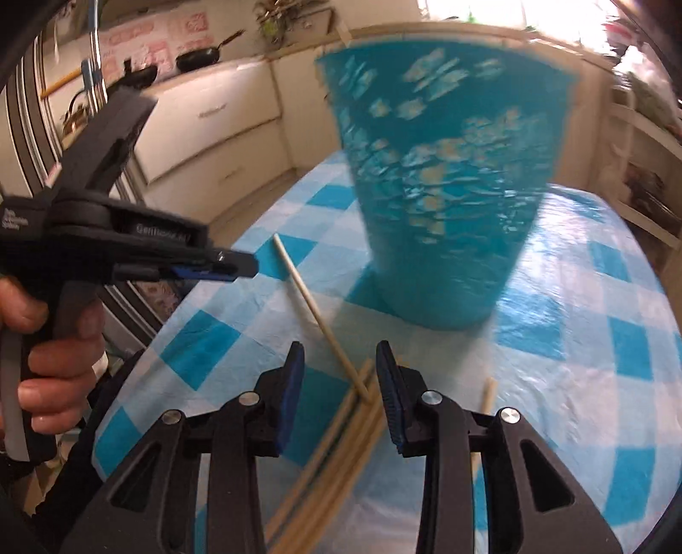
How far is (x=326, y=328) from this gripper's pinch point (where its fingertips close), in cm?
4.7

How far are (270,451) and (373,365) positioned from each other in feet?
0.330

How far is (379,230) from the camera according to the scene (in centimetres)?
13.5

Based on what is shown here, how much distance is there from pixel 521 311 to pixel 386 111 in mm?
162

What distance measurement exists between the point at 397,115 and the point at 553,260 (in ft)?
0.694

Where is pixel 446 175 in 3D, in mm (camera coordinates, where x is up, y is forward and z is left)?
(41, 85, -39)

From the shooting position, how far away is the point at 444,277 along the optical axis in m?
0.126

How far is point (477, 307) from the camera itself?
14.1 cm

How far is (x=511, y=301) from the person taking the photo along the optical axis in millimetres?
167

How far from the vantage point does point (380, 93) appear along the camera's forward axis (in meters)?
0.075

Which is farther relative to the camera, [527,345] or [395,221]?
[527,345]

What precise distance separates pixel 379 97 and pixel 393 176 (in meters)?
0.034

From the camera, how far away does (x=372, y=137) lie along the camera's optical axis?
0.094 meters

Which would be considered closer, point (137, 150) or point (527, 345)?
point (527, 345)

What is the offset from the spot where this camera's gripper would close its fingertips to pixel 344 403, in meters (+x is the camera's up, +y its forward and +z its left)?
(-0.029, 0.007, -0.001)

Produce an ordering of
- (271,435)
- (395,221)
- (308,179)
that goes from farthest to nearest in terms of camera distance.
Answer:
(308,179) > (395,221) > (271,435)

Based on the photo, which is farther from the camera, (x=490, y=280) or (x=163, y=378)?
(x=163, y=378)

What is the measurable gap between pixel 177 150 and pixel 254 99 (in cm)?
46.1

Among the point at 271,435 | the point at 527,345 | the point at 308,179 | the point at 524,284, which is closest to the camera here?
the point at 271,435

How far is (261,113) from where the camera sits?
1.053m

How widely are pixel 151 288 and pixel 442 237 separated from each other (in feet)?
2.547

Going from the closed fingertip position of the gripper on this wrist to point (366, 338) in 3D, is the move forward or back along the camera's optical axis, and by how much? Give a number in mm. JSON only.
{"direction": "forward", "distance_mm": 39}

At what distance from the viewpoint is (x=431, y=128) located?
75 millimetres

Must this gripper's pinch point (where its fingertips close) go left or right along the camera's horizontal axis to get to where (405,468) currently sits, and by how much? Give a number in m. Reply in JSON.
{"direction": "right", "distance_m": 0.031}

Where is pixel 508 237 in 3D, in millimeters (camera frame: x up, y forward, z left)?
(22, 101, -77)

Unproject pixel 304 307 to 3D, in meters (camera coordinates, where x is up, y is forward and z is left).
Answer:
(-0.016, 0.194, 0.027)

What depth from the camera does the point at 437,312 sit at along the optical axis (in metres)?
0.150
